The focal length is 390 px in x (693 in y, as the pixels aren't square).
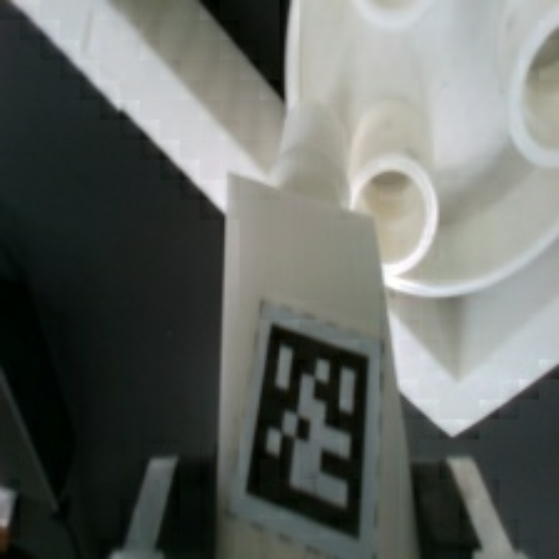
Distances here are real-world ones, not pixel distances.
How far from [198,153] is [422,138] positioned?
83 millimetres

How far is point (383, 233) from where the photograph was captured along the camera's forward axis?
0.518ft

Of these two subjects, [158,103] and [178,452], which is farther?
[178,452]

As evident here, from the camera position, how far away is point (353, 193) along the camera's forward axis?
5.58 inches

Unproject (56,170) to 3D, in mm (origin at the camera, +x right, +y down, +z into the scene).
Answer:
(-119, -31, 207)

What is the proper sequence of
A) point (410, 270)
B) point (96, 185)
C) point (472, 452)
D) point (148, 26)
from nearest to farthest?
point (148, 26), point (410, 270), point (96, 185), point (472, 452)

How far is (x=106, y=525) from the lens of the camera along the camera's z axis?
404 millimetres

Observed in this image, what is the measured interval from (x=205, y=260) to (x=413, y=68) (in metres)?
0.12

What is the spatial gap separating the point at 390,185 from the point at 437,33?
0.122 feet

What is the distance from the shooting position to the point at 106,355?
0.889 ft

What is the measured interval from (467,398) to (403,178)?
67mm

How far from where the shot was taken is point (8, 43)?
17.8 centimetres

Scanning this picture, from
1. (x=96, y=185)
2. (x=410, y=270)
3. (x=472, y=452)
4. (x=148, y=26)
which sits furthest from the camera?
(x=472, y=452)

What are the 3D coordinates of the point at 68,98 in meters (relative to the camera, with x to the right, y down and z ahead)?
(-0.101, -0.047, 0.185)

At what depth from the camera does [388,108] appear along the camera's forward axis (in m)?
0.15

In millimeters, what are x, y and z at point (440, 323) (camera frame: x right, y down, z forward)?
(73, 13, 183)

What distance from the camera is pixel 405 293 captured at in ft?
0.57

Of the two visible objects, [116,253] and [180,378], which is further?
[180,378]

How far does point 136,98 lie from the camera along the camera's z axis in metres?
0.14

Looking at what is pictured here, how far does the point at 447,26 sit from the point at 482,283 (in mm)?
55

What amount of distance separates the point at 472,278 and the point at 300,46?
8.2 centimetres

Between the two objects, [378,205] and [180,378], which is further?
[180,378]

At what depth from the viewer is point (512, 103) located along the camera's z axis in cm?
12.1
